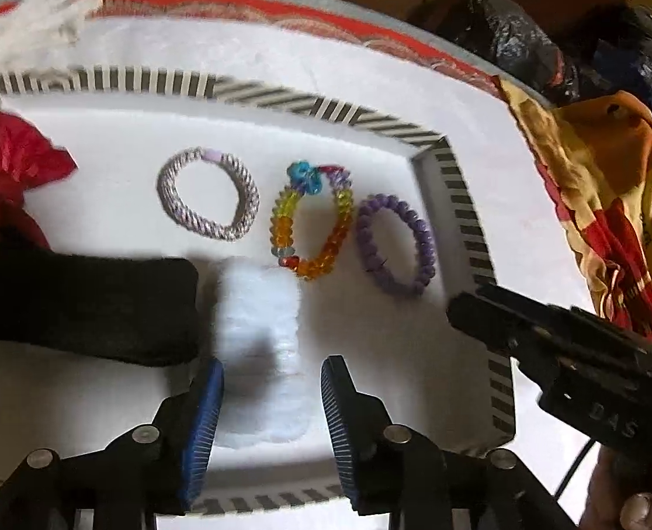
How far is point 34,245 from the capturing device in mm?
119

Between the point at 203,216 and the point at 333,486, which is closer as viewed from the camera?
the point at 333,486

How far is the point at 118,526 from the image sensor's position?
0.044 meters

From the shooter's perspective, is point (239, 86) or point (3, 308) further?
point (239, 86)

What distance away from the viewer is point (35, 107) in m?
0.162

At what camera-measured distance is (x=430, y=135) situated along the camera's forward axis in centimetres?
26.2

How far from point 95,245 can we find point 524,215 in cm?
39.8

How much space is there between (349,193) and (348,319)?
0.275 ft

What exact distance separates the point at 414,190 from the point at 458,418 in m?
0.171

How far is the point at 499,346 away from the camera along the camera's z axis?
0.487 ft

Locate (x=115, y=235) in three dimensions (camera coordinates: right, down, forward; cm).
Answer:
(-11.0, -1.6, 16.5)

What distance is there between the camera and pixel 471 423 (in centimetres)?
21.1

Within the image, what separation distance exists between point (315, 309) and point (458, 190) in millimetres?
143

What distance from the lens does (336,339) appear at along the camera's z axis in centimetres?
19.9

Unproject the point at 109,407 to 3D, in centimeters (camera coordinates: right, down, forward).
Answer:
(-9.8, 6.7, 13.5)

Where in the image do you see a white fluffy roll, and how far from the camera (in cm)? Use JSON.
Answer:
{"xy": [259, 326], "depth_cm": 14.5}

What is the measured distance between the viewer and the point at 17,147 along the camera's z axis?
13.7 centimetres

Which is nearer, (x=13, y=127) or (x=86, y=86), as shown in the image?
(x=13, y=127)

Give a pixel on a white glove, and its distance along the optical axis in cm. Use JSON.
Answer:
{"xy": [11, 34], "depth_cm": 16.8}
